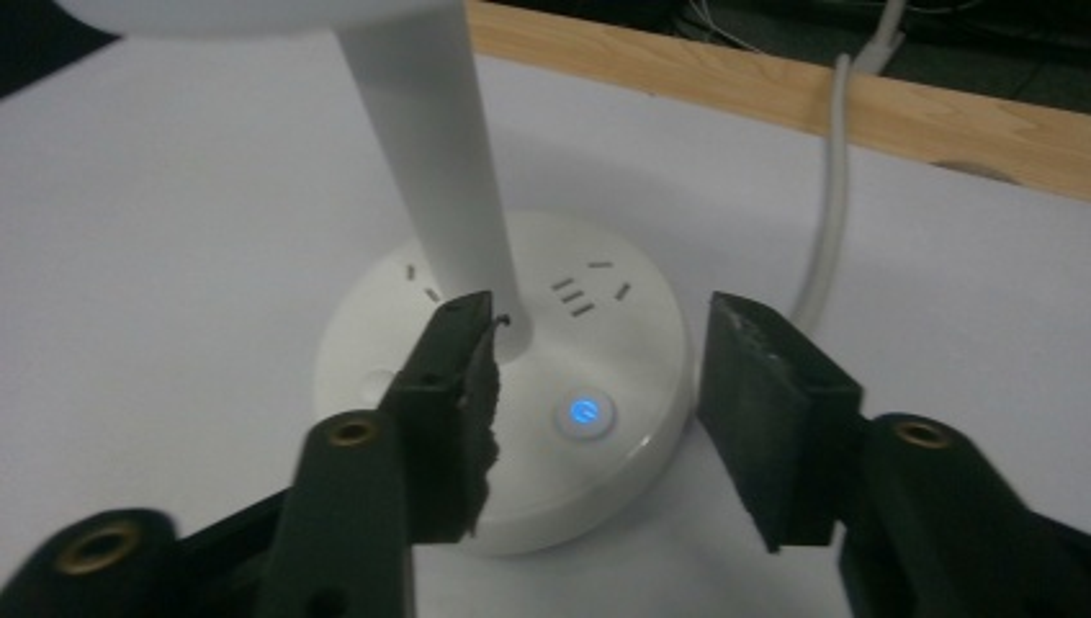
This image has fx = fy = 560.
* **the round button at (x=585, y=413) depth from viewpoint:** 15 cm
